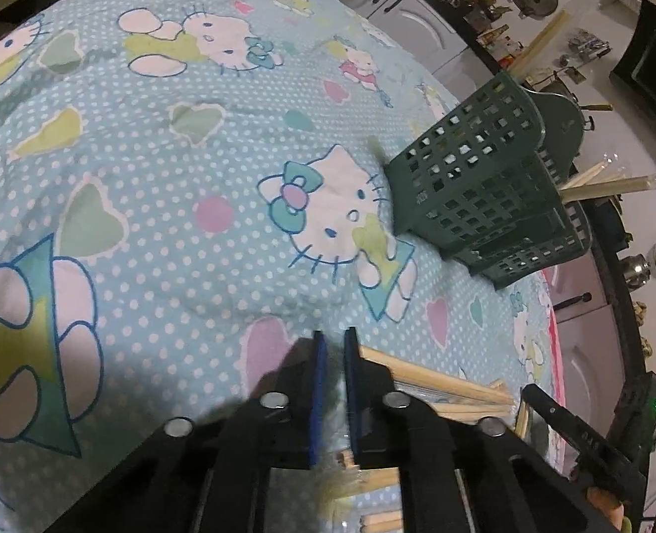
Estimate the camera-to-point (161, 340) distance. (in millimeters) 90 mm
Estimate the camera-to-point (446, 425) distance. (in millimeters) 67 mm
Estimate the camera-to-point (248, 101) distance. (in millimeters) 159 mm
